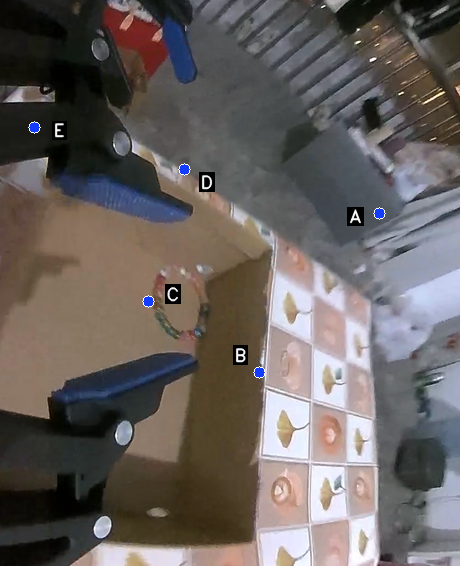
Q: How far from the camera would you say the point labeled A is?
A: ~152.2 cm
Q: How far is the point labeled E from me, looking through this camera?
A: ~5.5 cm
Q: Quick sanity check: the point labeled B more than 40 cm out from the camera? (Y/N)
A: N
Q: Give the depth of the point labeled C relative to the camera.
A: ~36.9 cm
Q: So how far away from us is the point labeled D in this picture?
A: ~120.9 cm
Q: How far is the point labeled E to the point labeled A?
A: ~169.4 cm
